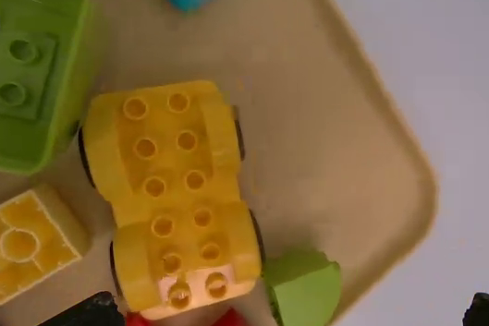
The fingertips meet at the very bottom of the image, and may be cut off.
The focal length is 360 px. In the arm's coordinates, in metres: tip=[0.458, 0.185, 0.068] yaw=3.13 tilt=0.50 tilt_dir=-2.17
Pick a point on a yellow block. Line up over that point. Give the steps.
Yellow block: pixel (36, 236)
Where the gripper would land: (250, 258)
Gap right in the image: about -0.080 m
Gap up in the image: about 0.012 m
Image right, in the arm's axes = (cos(yaw), sin(yaw)) = (cos(3.13), sin(3.13)) = (-1.000, 0.012)
Image up, in the arm's axes = (-sin(yaw), cos(yaw)) = (-0.012, -1.000)
Move = gap right * image right + gap up * image up = -0.080 * (-1.000, 0.012) + 0.012 * (-0.012, -1.000) = (0.080, -0.013) m
New position = tip + move = (0.458, 0.185) + (0.080, -0.013) = (0.538, 0.172) m
Length of the move = sqrt(0.080^2 + (-0.013)^2) = 0.081 m
Lined up to begin with (within 0.02 m)? 0.081 >= 0.02, so no
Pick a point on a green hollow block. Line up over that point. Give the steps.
Green hollow block: pixel (303, 281)
Where the gripper would land: (250, 258)
Gap right in the image: about 0.025 m
Gap up in the image: about -0.014 m
Image right, in the arm's axes = (cos(yaw), sin(yaw)) = (cos(3.13), sin(3.13)) = (-1.000, 0.012)
Image up, in the arm's axes = (-sin(yaw), cos(yaw)) = (-0.012, -1.000)
Move = gap right * image right + gap up * image up = 0.025 * (-1.000, 0.012) + (-0.014) * (-0.012, -1.000) = (-0.025, 0.014) m
New position = tip + move = (0.458, 0.185) + (-0.025, 0.014) = (0.433, 0.199) m
Length of the move = sqrt((-0.025)^2 + 0.014^2) = 0.029 m
Lined up to begin with (within 0.02 m)? 0.029 >= 0.02, so no
